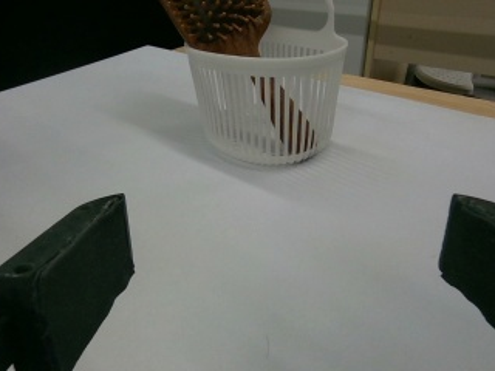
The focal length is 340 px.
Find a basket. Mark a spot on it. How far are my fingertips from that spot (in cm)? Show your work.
Where the fingertips would meet: at (281, 204), depth ~ 11.2 cm
Basket: at (268, 96), depth ~ 25.4 cm
Ahead = object depth - fingertip depth = 25.4 - 11.2 = 14.2 cm
Right of the fingertips ~ 0.2 cm
Down from the fingertips ~ -7.3 cm
Distance = sqrt(ahead**2 + right**2 + down**2) = sqrt(14.2**2 + 0.2**2 + (-7.3)**2) = 16.0 cm
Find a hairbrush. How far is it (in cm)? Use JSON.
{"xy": [221, 27], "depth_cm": 27.6}
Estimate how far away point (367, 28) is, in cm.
137.3
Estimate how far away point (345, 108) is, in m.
0.382
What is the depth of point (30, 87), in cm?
50.4
